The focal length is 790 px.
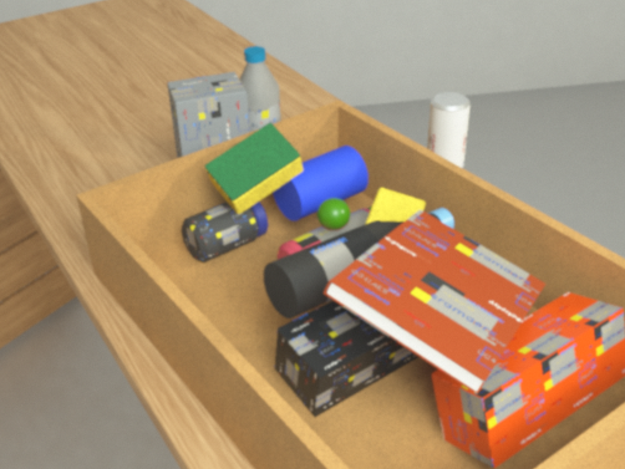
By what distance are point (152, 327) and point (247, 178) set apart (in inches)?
8.58

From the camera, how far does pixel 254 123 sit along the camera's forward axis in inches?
44.71

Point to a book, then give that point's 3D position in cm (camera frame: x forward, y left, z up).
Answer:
[438,296], at (73.3, -11.6, -5.7)

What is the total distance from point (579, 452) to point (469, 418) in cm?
12.3

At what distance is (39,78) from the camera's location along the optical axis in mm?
1494

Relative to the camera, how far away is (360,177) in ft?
3.432

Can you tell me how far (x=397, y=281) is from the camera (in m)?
0.728

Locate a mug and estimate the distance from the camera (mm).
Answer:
(323, 182), 1015 mm

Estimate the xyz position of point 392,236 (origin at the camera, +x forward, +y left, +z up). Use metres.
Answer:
(0.798, -0.081, -0.003)

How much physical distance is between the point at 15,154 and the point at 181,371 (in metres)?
0.603

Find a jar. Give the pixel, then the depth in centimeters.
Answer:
(222, 230), 98.7 centimeters

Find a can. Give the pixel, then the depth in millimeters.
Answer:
(448, 126), 1082 millimeters

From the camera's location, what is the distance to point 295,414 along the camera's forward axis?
65.5 centimetres

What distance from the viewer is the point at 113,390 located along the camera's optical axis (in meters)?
2.001

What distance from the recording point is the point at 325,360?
30.44 inches

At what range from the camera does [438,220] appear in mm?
868

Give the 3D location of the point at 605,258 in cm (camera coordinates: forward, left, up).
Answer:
(81.9, -29.9, -2.4)
